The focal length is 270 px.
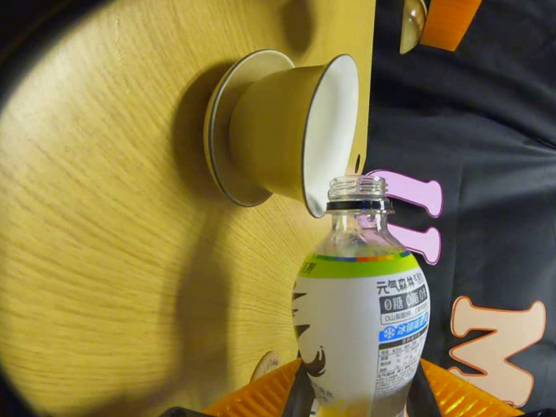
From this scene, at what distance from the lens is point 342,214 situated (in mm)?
101

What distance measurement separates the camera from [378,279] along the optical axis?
0.080m

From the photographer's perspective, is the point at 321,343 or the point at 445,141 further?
the point at 445,141

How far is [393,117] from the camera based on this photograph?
2.673 feet

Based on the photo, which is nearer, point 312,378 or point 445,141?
point 312,378

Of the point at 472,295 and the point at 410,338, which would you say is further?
the point at 472,295

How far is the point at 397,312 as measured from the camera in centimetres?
7.5

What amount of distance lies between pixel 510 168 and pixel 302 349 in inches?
37.40

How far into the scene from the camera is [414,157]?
760 millimetres

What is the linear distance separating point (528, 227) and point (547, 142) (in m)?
0.465

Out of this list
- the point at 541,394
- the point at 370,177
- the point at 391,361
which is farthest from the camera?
the point at 541,394

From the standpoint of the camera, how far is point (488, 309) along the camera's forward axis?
0.478 m

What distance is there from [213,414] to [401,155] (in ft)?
2.854

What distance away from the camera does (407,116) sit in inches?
31.38

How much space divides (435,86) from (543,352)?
3.524 feet

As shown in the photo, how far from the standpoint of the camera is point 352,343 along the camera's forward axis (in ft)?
0.251

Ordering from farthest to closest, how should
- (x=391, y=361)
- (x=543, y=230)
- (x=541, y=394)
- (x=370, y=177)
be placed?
(x=543, y=230)
(x=541, y=394)
(x=370, y=177)
(x=391, y=361)

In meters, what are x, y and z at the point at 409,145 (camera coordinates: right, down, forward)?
(0.415, -0.252, 0.774)

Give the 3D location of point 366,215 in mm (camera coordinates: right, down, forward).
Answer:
(34, 3, 98)

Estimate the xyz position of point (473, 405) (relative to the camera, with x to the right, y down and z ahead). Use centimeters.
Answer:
(6.6, 8.4, 5.2)

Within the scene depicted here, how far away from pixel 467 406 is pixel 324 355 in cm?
6.3

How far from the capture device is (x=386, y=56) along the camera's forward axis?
2.537ft

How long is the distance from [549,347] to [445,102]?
3.326 ft
